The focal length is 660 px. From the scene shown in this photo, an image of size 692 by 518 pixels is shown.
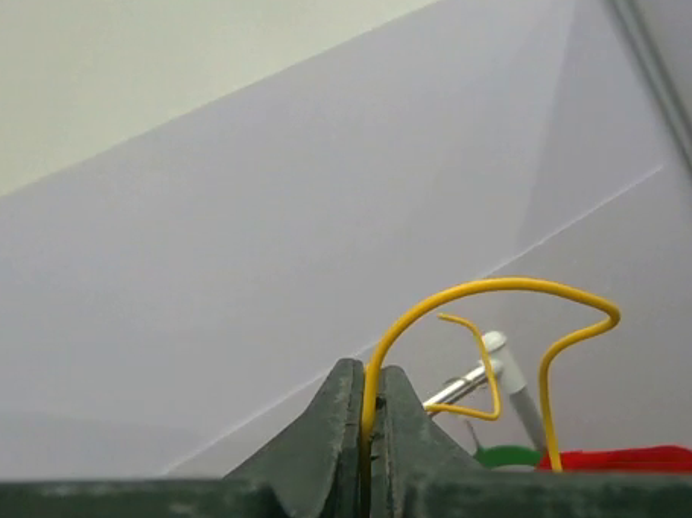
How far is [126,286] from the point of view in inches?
29.26

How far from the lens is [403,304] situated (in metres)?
0.84

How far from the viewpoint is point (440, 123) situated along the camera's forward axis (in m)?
0.88

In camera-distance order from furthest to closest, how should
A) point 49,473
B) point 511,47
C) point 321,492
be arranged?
point 511,47
point 49,473
point 321,492

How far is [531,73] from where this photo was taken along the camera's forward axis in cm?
93.1

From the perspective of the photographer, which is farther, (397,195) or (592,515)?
(397,195)

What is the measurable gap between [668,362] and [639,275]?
5.44 inches

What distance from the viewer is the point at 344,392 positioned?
0.399 ft

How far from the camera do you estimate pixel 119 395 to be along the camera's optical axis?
2.388 feet

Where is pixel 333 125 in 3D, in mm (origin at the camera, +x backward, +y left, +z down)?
(-836, 14, -167)

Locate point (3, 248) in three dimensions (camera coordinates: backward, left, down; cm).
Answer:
(-71.1, 36.2, -1.0)

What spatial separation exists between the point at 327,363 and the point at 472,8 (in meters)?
0.52

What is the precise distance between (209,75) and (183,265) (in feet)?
1.18

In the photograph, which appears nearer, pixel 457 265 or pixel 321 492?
pixel 321 492

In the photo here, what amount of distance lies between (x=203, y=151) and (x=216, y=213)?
0.07 meters

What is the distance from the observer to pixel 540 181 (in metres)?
0.92

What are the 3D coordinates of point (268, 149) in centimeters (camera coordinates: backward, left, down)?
(-80.8, 9.2, -13.1)

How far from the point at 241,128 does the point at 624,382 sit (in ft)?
2.09

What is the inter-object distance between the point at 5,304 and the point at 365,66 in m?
0.51

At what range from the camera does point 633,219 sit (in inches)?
37.74

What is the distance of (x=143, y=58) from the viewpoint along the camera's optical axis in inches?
37.95

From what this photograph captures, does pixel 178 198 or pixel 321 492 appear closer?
pixel 321 492

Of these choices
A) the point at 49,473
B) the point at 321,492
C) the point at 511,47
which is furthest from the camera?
the point at 511,47
